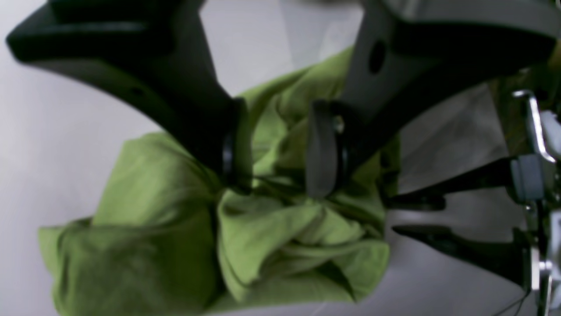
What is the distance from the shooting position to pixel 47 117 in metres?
0.159

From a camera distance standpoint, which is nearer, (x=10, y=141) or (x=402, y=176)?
(x=10, y=141)

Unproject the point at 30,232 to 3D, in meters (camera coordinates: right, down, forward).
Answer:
(-0.194, 0.058, 0.179)

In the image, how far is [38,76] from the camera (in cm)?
15.0

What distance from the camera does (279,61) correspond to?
192 millimetres

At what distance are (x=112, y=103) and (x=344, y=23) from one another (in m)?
0.189

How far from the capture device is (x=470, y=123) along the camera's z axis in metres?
0.273

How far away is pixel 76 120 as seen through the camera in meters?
0.165

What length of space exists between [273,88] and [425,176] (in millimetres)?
219

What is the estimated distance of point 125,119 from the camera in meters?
0.174

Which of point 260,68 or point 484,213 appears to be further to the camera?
point 484,213

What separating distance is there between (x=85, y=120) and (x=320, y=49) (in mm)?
186

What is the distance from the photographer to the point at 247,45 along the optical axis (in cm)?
18.2

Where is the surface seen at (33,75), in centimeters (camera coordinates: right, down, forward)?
(-15.9, -5.3, 14.9)

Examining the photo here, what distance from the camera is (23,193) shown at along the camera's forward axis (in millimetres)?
169

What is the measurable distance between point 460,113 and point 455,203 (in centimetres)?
12.6

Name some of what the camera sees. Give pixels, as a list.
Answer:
- cloth (271, 237)
